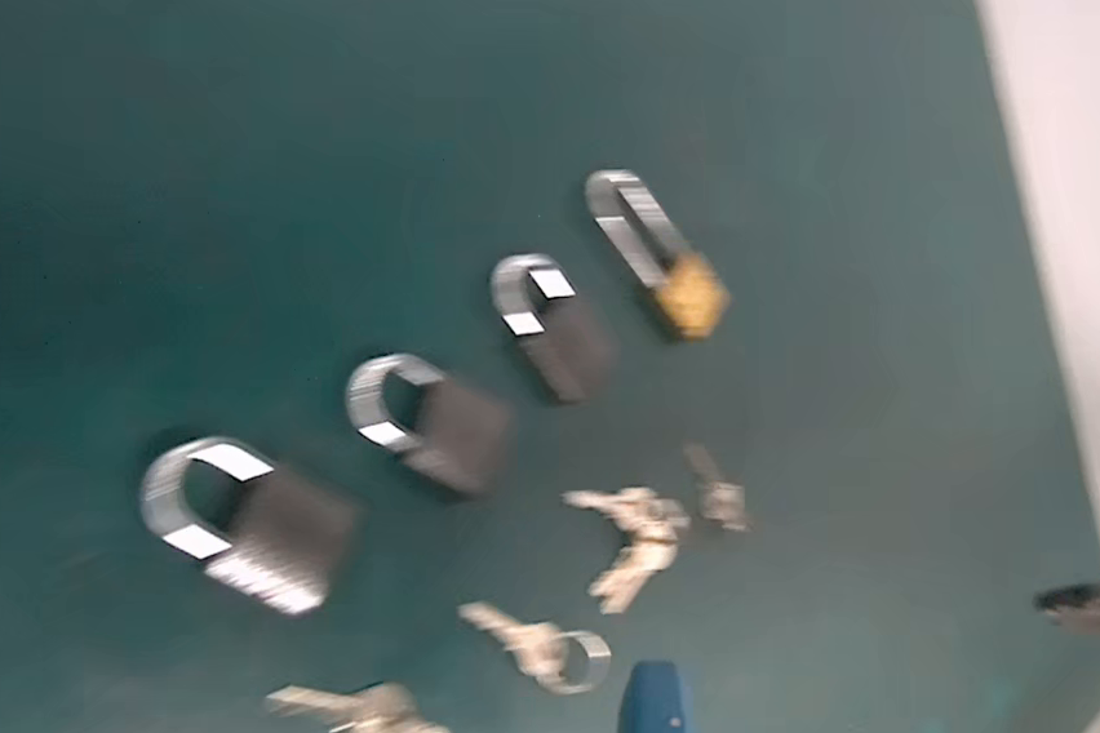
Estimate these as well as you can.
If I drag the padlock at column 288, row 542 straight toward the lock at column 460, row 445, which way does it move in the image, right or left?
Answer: right
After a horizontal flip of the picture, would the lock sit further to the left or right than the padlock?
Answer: left
